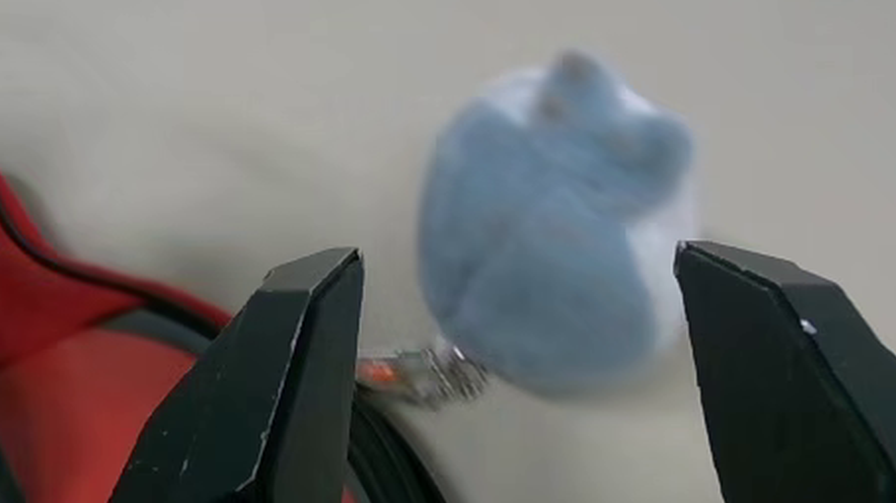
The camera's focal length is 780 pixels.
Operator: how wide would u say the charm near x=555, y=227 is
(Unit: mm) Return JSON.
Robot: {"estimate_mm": 64}
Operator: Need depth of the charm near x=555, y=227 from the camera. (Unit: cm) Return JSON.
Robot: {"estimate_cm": 17.1}
